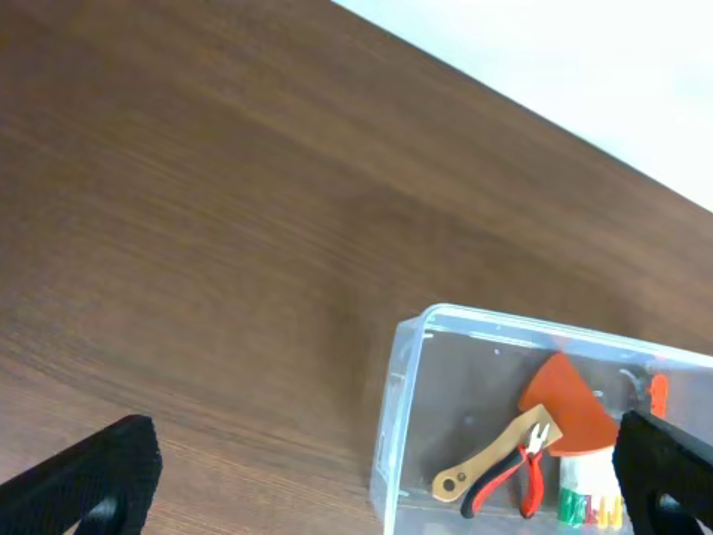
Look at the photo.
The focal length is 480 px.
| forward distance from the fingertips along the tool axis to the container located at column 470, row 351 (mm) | 316 |
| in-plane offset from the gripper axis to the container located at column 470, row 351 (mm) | right 77 and down 206 |
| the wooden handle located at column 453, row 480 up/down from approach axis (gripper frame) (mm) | down 287 |
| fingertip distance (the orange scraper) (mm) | 412 |
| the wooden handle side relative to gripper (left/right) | right |
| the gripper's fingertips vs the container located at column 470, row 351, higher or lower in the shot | lower |
